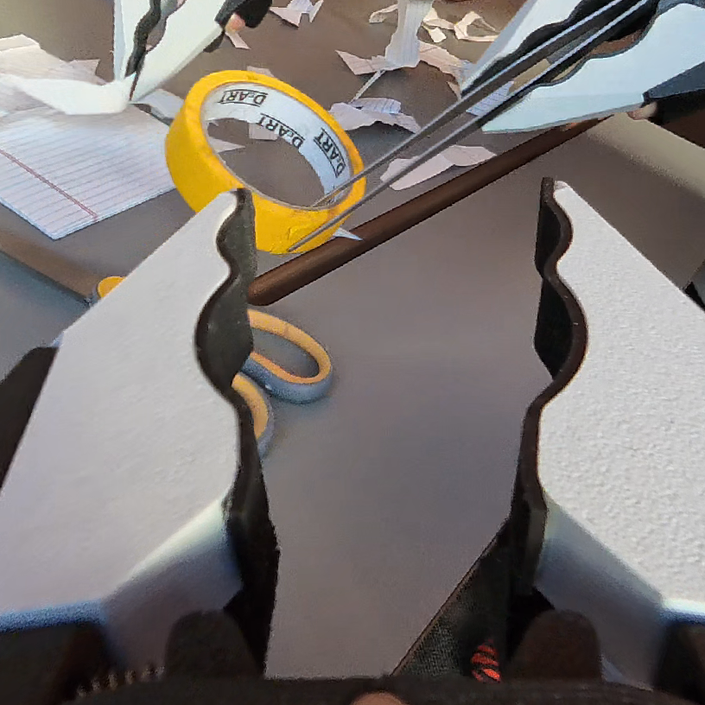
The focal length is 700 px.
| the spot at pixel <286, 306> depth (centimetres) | 37 |
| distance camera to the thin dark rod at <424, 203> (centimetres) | 48 |
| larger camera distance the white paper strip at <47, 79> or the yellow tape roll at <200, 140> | white paper strip |
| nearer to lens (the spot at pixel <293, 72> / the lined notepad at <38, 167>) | lined notepad at <38, 167> |
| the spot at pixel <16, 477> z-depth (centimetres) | 8 |
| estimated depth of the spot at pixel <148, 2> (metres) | 0.36 |
